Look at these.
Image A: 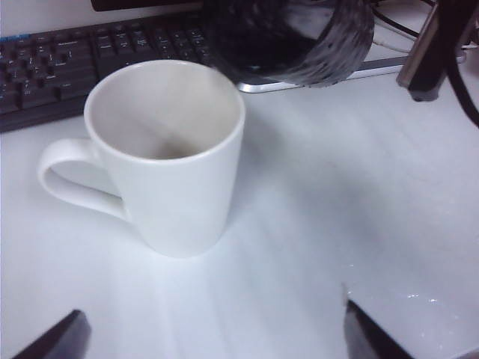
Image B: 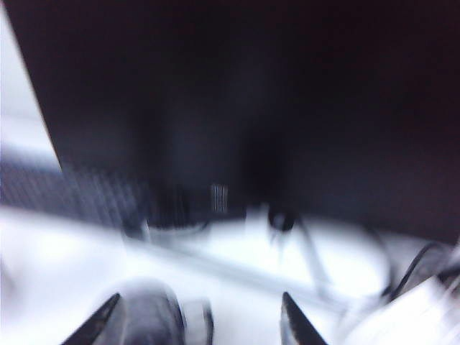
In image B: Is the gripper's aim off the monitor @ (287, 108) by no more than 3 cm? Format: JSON {"value": false}
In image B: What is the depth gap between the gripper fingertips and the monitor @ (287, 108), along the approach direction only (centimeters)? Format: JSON {"value_cm": 24.2}
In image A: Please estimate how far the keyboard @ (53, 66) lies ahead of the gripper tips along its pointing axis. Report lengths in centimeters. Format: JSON {"value_cm": 29.3}
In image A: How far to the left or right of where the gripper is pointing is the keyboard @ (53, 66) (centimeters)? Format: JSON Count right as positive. {"right_cm": -18.9}
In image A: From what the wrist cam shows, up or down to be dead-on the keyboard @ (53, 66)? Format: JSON {"value": "up"}
